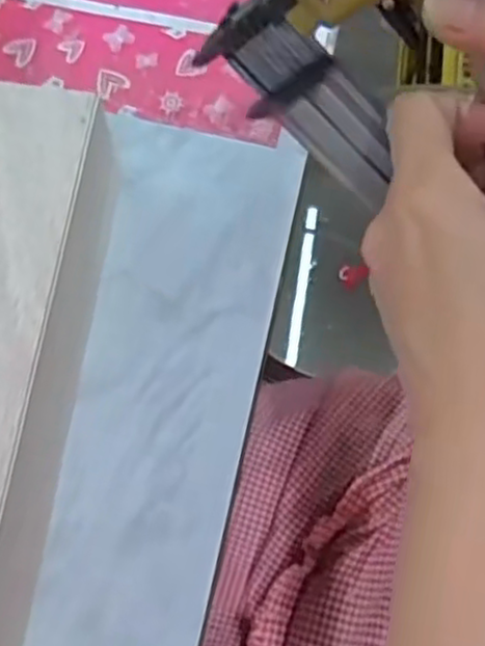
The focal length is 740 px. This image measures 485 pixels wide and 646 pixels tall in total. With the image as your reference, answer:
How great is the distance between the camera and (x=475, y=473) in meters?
0.223

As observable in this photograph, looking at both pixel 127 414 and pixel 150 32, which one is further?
pixel 150 32

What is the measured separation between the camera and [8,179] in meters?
0.337

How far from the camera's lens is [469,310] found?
232 millimetres

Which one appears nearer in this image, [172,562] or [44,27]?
[172,562]

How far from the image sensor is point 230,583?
0.505m

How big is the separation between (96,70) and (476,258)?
32.4 centimetres

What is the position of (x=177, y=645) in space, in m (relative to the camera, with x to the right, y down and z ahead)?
(-0.032, 0.153, 0.379)

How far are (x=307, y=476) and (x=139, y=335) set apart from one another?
0.139 m

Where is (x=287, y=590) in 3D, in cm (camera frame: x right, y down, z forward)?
(2.5, 15.1, 44.8)

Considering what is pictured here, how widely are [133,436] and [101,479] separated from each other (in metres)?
0.026

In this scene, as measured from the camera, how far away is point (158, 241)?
0.427 metres

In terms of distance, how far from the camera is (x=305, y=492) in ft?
1.507

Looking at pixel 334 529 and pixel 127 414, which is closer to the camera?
pixel 127 414

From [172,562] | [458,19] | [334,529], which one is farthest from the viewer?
[334,529]

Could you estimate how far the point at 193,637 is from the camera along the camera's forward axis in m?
0.382

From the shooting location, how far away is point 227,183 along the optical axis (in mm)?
434

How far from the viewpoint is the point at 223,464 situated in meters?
0.402

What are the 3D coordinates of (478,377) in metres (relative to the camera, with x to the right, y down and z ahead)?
(0.071, 0.016, 0.229)

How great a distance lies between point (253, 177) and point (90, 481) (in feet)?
0.623

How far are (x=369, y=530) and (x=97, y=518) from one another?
16.3 cm

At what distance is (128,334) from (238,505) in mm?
163

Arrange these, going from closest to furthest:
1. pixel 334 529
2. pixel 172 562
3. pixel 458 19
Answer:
1. pixel 458 19
2. pixel 172 562
3. pixel 334 529
